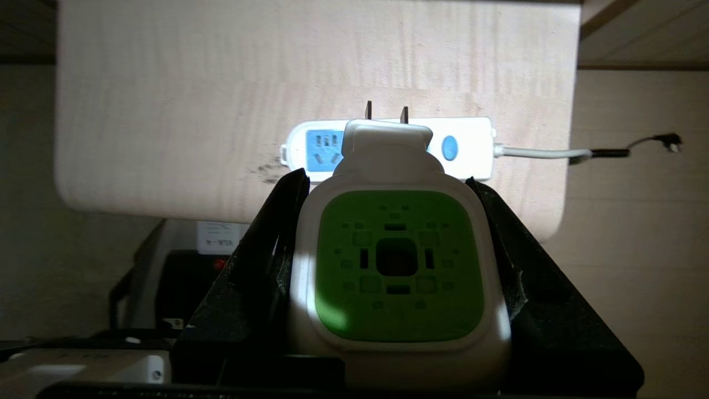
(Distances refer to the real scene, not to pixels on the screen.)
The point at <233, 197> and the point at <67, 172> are 19.5 cm apart.
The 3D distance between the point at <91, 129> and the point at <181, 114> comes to 10.7 cm.
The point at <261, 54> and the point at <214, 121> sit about 8.8 cm from each other.
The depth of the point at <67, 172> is 38.5 cm.
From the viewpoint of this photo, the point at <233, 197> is 36.6 cm away.
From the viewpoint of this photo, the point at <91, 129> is 38.6 cm away.
